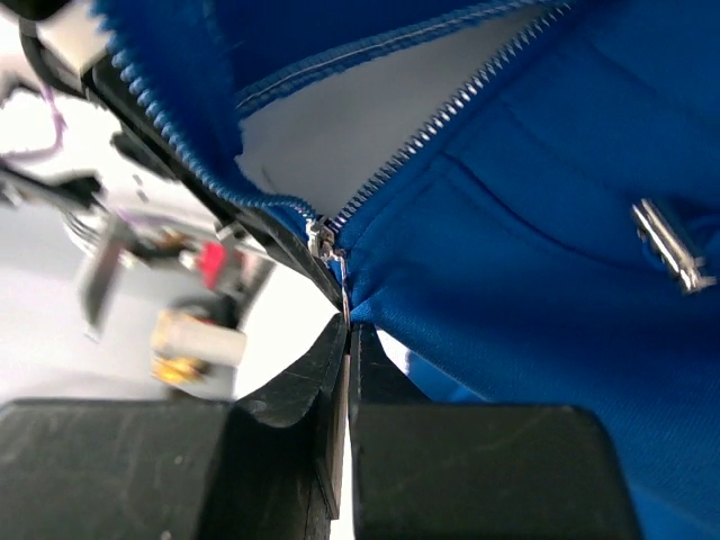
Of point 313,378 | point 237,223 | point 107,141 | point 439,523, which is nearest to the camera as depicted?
point 439,523

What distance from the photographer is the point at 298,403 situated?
0.242 ft

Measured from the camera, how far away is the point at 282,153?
0.514 feet

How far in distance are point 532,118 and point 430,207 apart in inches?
1.98

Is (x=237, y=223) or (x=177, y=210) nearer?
(x=237, y=223)

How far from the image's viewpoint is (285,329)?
85.1 centimetres

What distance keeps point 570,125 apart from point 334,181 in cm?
8.7

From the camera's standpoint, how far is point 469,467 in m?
0.03

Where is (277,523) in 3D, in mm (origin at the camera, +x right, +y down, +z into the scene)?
(-10, 29, 49)

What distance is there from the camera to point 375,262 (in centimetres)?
14.4

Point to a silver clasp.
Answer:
[669, 245]

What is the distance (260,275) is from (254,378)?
1.003ft

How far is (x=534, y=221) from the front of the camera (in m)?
0.15

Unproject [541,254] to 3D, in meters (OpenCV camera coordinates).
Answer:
(0.059, -0.004, 0.150)

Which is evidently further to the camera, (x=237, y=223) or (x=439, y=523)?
(x=237, y=223)

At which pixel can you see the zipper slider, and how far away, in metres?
(325, 239), 0.144 metres

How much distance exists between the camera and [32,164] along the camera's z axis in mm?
403

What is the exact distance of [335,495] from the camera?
0.201 ft

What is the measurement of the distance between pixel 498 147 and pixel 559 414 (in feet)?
0.44
